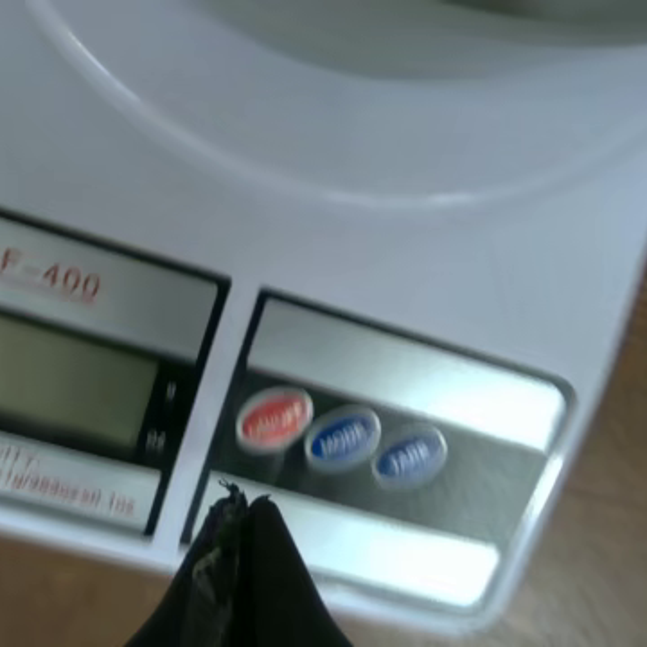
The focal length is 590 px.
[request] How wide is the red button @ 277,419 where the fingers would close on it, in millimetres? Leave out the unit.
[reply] 14
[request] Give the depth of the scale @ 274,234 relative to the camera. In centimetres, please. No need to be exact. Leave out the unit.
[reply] 11
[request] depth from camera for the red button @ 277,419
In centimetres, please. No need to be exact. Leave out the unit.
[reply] 12
